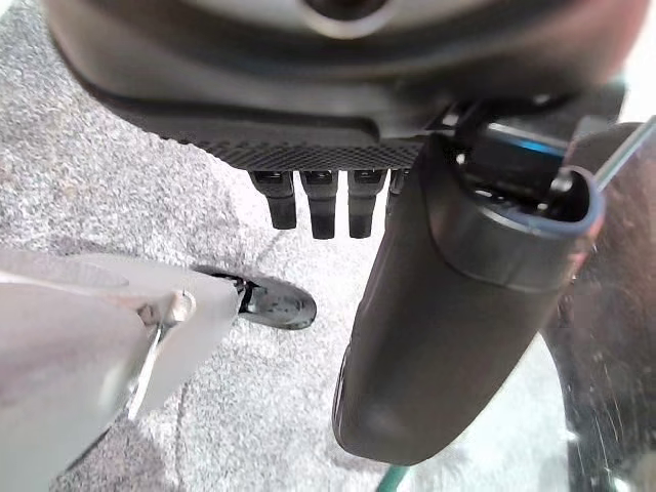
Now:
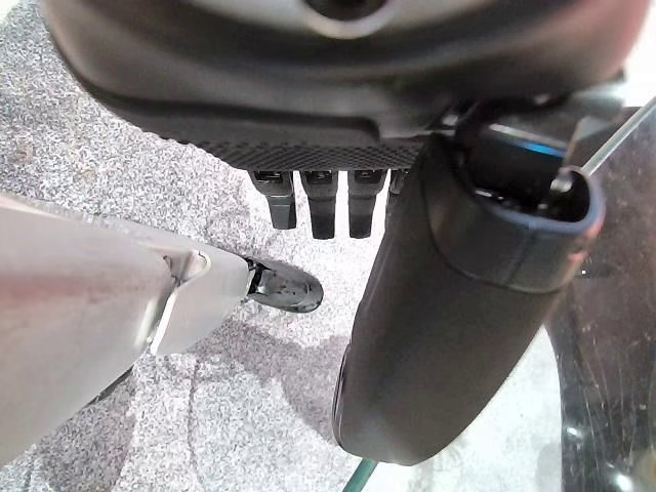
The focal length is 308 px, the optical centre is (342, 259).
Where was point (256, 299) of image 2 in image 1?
[247, 318]
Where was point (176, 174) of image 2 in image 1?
[163, 190]
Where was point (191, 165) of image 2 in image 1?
[178, 181]
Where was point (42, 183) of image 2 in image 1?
[21, 202]
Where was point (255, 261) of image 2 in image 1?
[245, 279]
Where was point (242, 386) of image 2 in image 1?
[233, 409]
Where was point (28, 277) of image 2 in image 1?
out of view
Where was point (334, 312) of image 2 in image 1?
[328, 328]
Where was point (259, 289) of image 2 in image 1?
[250, 308]
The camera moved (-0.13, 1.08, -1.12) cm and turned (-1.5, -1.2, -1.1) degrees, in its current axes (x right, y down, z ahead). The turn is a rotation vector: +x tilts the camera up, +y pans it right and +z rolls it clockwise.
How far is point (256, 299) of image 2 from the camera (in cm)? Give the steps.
Match in image 1: (247, 318)
Lens distortion: small
Without the rotation = (247, 318) rotated by (1.5, 1.2, 1.1) degrees = (253, 308)
Disparity in y = 308 − 299 = 9 px, too small to triangulate
Depth by eye ≈ 48.2 cm
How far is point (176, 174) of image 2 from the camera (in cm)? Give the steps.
Match in image 1: (163, 190)
Lens distortion: small
Without the rotation = (163, 190) rotated by (1.5, 1.2, 1.1) degrees = (172, 179)
Disparity in y = 179 − 174 = 5 px, too small to triangulate
Depth by eye ≈ 48.3 cm
